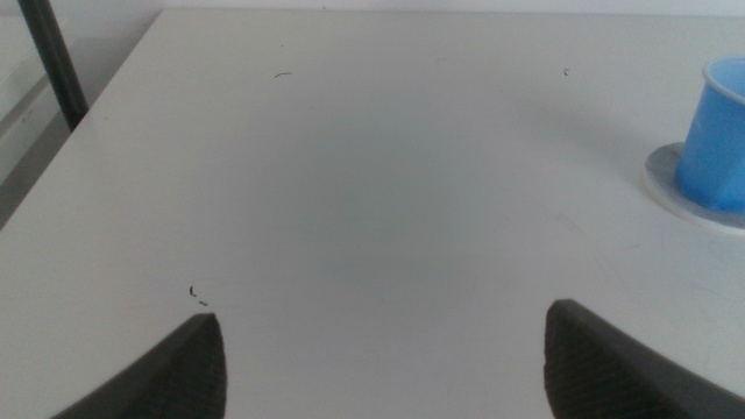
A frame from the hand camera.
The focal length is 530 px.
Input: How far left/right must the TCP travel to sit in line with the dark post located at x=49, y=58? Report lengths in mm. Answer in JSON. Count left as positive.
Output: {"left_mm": 235}
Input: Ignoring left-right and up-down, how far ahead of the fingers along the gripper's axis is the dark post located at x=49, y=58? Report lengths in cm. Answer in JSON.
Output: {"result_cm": 30}
